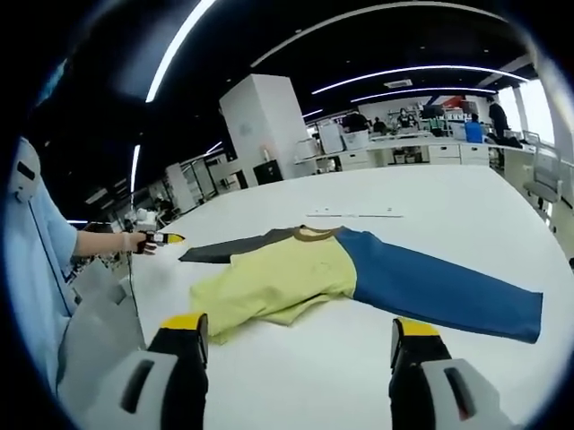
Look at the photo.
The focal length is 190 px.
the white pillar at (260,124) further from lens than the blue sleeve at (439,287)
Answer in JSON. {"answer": true}
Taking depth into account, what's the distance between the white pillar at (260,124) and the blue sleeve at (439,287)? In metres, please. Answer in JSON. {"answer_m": 3.129}
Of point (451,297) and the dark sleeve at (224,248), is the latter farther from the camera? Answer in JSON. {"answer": true}
